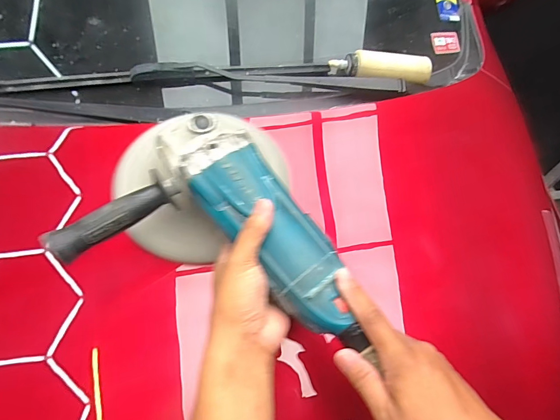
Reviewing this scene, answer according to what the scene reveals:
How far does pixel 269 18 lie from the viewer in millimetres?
1728

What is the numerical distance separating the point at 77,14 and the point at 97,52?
0.07m

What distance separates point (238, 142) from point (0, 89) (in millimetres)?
454

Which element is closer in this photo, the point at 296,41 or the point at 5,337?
the point at 5,337

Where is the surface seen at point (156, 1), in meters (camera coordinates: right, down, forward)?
(-0.537, -0.918, 1.587)

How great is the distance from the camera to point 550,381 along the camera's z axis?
441mm

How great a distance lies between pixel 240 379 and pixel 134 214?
0.20 metres

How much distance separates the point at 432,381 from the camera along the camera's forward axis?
0.847 ft

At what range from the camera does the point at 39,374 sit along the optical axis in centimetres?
145.6

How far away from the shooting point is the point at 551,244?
53.1 centimetres

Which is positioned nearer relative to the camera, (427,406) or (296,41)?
(427,406)

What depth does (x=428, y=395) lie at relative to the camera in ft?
0.83

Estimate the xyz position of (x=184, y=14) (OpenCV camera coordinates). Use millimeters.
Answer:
(-431, -893, 1634)

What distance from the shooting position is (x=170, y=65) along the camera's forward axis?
0.59 m

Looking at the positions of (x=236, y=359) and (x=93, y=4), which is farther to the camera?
(x=93, y=4)

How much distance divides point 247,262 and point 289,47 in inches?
68.16

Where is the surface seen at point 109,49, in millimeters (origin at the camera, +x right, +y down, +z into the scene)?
(-284, -270, 616)

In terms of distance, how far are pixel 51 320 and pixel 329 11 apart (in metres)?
1.81

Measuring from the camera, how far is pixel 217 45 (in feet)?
5.64

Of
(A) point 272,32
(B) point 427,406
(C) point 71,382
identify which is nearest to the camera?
(B) point 427,406

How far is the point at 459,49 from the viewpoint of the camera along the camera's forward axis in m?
0.75

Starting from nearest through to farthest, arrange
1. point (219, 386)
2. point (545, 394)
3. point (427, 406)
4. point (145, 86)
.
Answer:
point (427, 406) < point (219, 386) < point (545, 394) < point (145, 86)

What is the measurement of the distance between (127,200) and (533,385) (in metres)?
0.56
